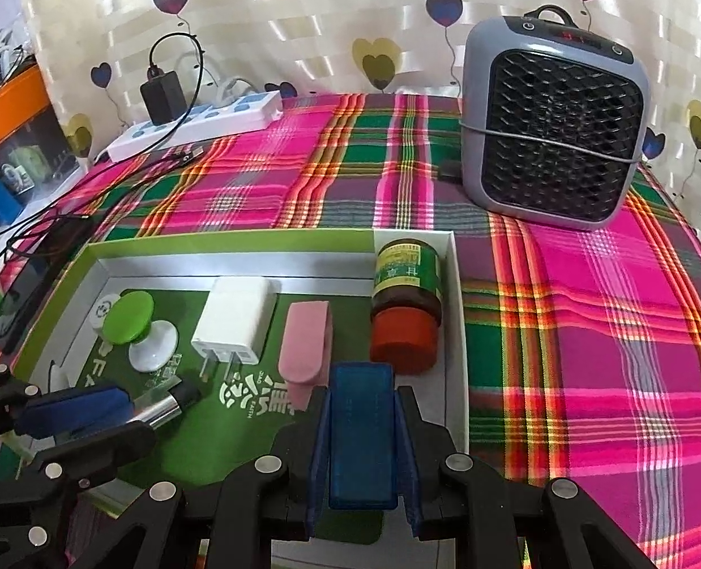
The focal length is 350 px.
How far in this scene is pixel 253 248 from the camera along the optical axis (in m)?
0.179

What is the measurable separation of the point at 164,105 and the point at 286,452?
447mm

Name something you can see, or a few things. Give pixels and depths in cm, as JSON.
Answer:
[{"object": "brown bottle", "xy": [406, 302], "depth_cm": 13.7}, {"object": "pink clip", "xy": [303, 352], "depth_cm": 13.4}, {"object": "grey fan heater", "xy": [554, 121], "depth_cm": 15.2}, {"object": "white power strip", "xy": [196, 121], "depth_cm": 35.5}, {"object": "blue rectangular block", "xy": [360, 439], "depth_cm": 10.4}]

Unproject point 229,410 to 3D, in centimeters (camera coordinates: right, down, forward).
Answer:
(-5.6, 5.7, 14.4)

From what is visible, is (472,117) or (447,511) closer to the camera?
(447,511)

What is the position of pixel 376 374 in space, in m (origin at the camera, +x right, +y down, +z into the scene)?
(0.009, 0.031, 0.117)

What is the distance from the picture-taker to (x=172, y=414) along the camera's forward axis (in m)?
0.134

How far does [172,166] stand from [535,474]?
0.401 metres

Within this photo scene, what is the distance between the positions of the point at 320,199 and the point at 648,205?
0.293 m

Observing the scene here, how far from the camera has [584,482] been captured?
0.103 metres

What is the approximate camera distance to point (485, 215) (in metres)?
0.211

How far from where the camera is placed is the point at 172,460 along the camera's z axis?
0.128 meters

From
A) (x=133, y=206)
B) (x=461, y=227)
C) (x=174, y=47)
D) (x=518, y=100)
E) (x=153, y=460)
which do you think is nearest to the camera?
(x=153, y=460)

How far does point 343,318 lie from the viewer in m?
0.172

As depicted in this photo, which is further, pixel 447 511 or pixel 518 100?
pixel 518 100

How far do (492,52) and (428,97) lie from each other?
0.874ft

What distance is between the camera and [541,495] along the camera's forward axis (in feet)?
0.206

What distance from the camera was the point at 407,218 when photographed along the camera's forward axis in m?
0.222
